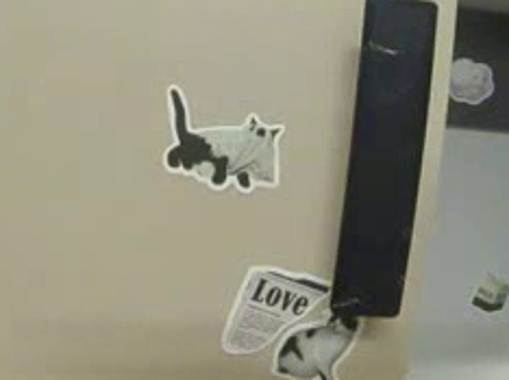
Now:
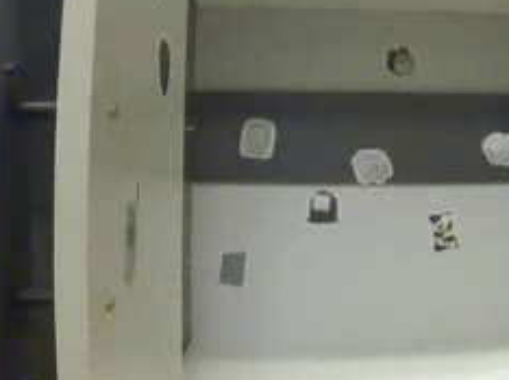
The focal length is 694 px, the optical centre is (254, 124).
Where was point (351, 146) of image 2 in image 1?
hidden
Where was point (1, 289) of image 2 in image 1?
out of view
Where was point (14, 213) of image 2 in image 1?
out of view
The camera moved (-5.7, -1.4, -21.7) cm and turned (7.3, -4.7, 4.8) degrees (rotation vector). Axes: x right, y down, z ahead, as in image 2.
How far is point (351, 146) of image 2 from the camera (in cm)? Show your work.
In image 1: hidden, so can't triangulate
Depth ~ 85.6 cm
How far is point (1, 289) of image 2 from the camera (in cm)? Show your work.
In image 1: out of view, so can't triangulate
Depth ~ 97.6 cm
